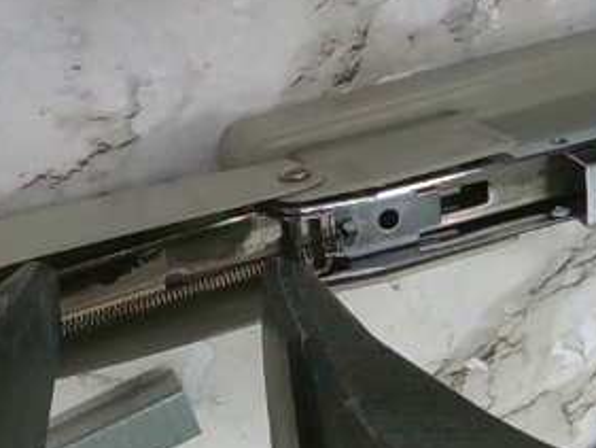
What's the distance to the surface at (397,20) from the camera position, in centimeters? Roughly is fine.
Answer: 18 cm
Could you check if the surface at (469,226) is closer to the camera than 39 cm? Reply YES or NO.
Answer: YES
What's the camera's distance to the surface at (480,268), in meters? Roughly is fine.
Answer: 0.22 m
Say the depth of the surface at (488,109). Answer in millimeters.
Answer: 189 mm
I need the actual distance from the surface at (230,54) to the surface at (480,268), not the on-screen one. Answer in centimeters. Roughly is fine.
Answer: 8 cm
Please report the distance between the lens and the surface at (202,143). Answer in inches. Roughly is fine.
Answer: 7 in
